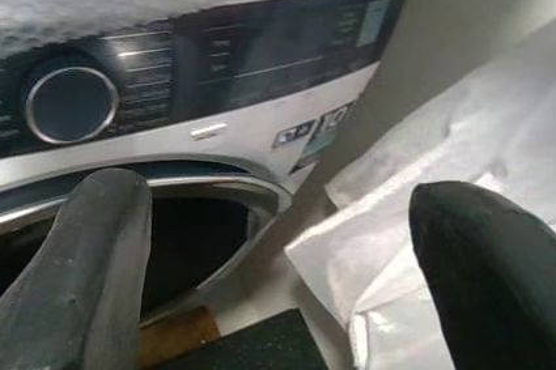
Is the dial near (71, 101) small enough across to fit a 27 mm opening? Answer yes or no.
no
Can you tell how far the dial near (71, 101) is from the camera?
279 mm
